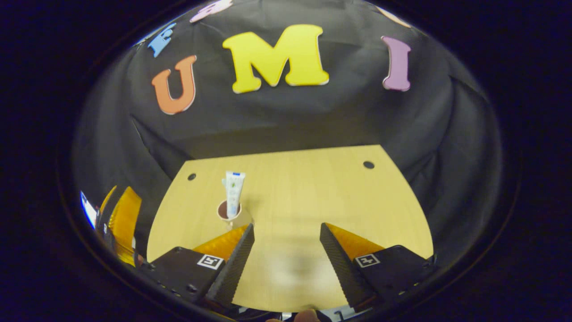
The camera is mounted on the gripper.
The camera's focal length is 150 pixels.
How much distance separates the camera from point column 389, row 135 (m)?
About 0.554 metres
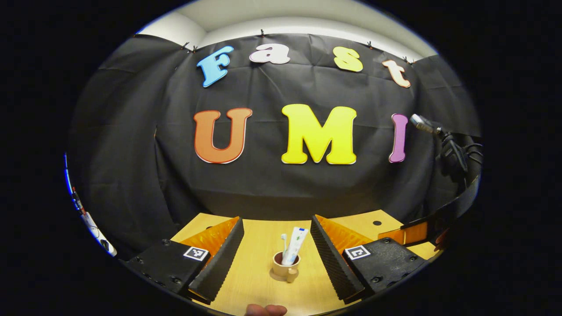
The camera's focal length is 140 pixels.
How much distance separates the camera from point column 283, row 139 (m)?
About 0.601 metres
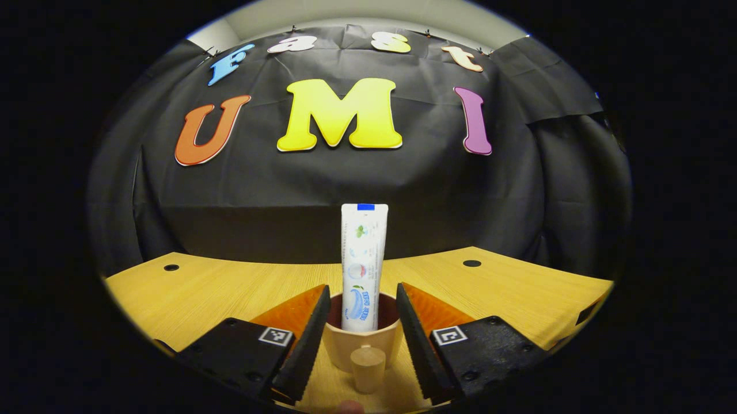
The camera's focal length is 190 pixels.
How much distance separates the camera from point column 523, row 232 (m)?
About 0.567 metres
